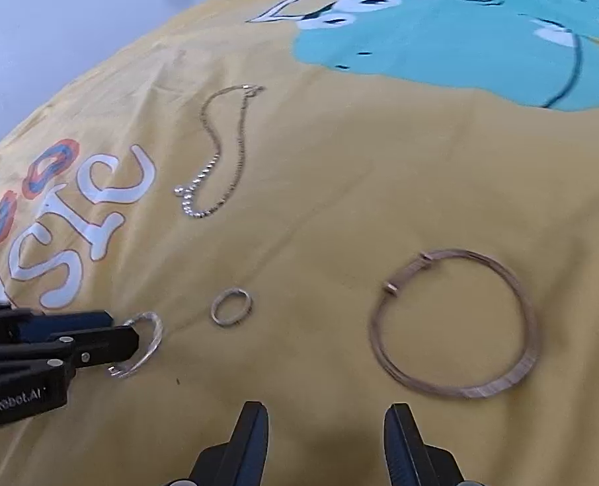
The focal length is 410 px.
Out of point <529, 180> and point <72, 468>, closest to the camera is point <72, 468>.
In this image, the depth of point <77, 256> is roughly 24.9 centimetres.
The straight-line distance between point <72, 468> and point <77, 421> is 2.5 centimetres.
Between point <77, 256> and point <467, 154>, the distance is 25.3 centimetres.
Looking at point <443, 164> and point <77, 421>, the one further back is point <443, 164>.
